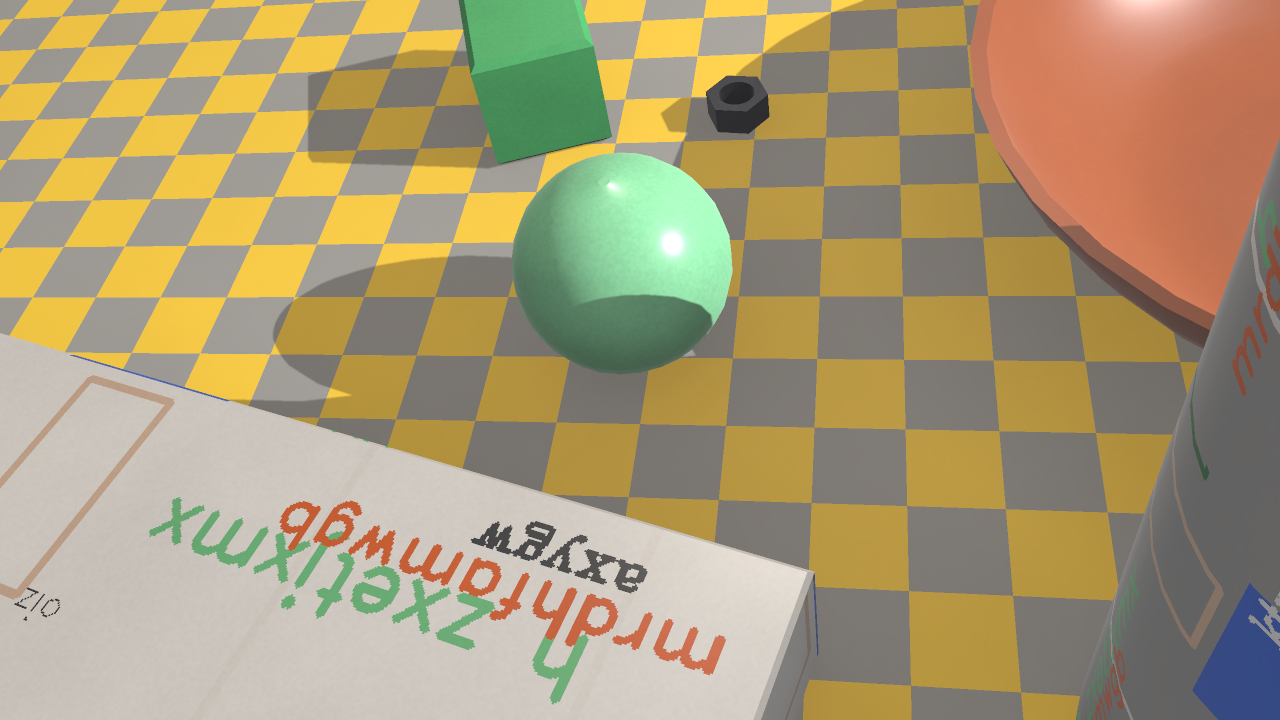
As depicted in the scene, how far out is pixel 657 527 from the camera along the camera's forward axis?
0.17 metres

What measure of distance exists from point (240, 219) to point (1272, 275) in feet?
0.78

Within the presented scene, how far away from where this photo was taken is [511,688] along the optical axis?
0.521ft

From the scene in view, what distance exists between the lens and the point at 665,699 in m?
0.15

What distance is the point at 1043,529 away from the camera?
0.636 ft

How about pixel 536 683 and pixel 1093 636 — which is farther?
pixel 1093 636

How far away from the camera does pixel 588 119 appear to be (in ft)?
0.88

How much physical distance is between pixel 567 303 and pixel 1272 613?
12.6 centimetres

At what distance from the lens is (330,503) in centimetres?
18.3

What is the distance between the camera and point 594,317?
201mm

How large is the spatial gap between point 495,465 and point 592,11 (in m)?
0.15

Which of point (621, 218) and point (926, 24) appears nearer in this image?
point (621, 218)

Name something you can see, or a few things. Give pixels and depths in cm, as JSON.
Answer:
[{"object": "ball", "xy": [621, 263], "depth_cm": 19.7}, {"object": "nut", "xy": [737, 104], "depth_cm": 26.6}]

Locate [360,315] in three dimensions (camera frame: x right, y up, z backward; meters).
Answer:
(-0.060, 0.010, -0.249)

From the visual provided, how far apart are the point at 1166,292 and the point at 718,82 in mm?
128

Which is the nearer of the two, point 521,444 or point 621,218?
point 621,218

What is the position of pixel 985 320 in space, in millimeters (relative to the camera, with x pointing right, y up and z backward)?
(67, 8, -224)

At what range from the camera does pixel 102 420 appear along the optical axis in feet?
0.66
